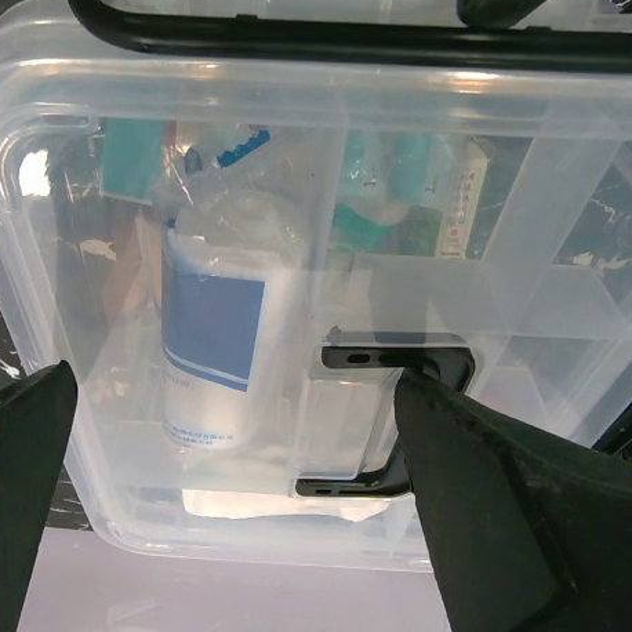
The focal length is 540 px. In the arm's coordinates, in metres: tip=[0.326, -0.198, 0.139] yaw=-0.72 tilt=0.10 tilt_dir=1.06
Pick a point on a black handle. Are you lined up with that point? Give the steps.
Black handle: pixel (246, 37)
Spot straight below the gripper: (231, 373)
Error right in the picture ≈ 0.003 m
Error up in the picture ≈ 0.088 m
Picture right, in the arm's axes = (cos(yaw), sin(yaw)) = (cos(-0.72), sin(-0.72)) = (0.752, -0.659)
Picture up, in the arm's axes = (-sin(yaw), cos(yaw)) = (0.659, 0.752)
Move = error right * picture right + error up * picture up = 0.003 * (0.752, -0.659) + 0.088 * (0.659, 0.752) = (0.060, 0.064) m
Target = tip + move = (0.326, -0.198) + (0.060, 0.064) = (0.386, -0.134) m
Length of the move = sqrt(0.060^2 + 0.064^2) = 0.088 m
Lined up (within 0.02 m)? 0.088 >= 0.02, so no
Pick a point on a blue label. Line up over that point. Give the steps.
Blue label: pixel (210, 311)
Spot straight below the gripper: (231, 373)
Error right in the picture ≈ -0.005 m
Error up in the picture ≈ 0.027 m
Picture right, in the arm's axes = (cos(yaw), sin(yaw)) = (cos(-0.72), sin(-0.72)) = (0.752, -0.659)
Picture up, in the arm's axes = (-sin(yaw), cos(yaw)) = (0.659, 0.752)
Move = error right * picture right + error up * picture up = -0.005 * (0.752, -0.659) + 0.027 * (0.659, 0.752) = (0.014, 0.024) m
Target = tip + move = (0.326, -0.198) + (0.014, 0.024) = (0.340, -0.174) m
Length of the move = sqrt(0.014^2 + 0.024^2) = 0.028 m
Lined up before moving (within 0.02 m)? 0.028 >= 0.02, so no
